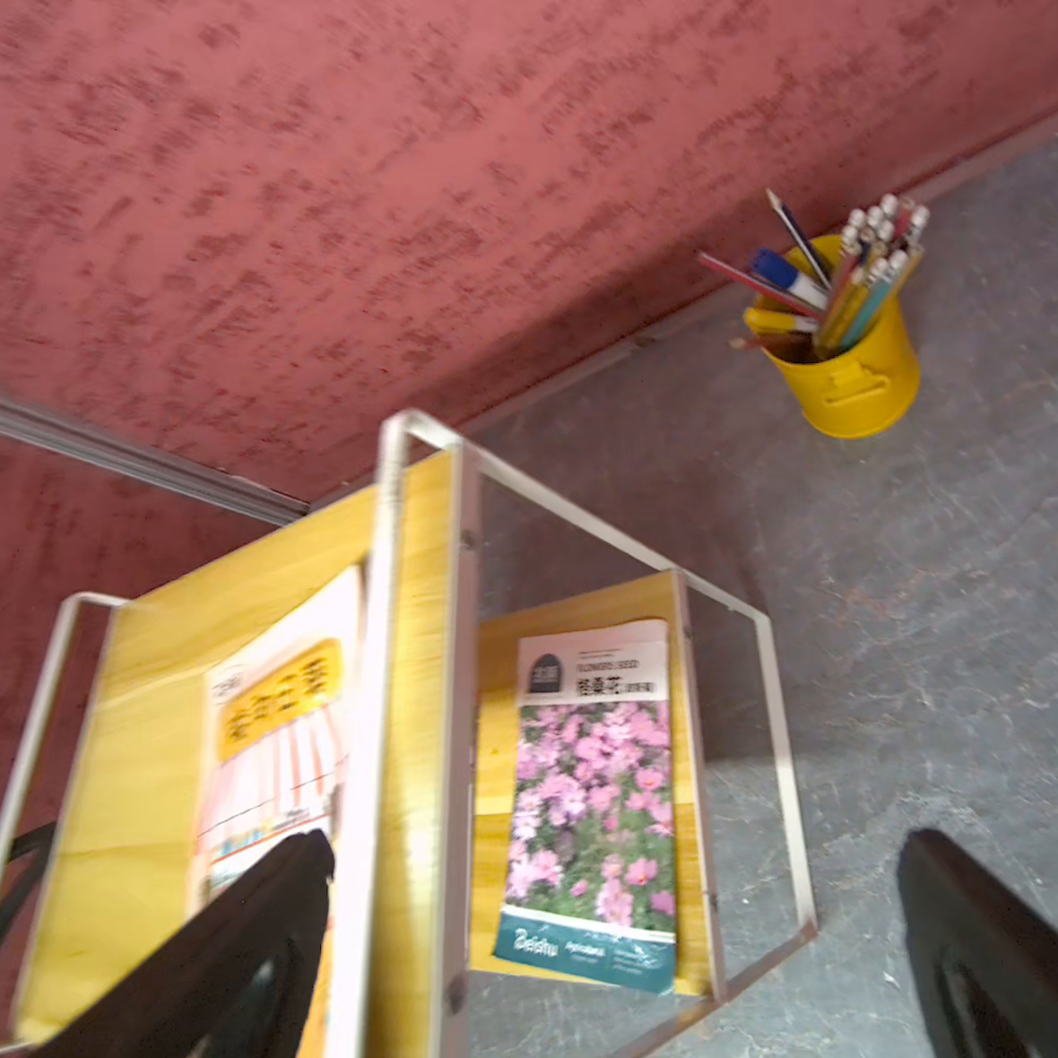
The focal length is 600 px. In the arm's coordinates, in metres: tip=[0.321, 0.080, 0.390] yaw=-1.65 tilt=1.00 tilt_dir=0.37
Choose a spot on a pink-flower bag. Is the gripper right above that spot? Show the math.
Pink-flower bag: at (589, 800)
Where the gripper would land: (942, 821)
Gap right in the picture: about -0.153 m
Gap up in the picture: about 0.010 m
Picture right, in the arm's axes = (cos(yaw), sin(yaw)) = (cos(-1.65), sin(-1.65)) = (-0.079, -0.997)
Picture up, in the arm's axes = (-sin(yaw), cos(yaw)) = (0.997, -0.079)
Move = gap right * picture right + gap up * picture up = -0.153 * (-0.079, -0.997) + 0.010 * (0.997, -0.079) = (0.022, 0.152) m
Target = tip + move = (0.321, 0.080) + (0.022, 0.152) = (0.343, 0.232) m
Length of the move = sqrt(0.022^2 + 0.152^2) = 0.154 m
Lined up (within 0.02 m)? 0.154 >= 0.02, so no
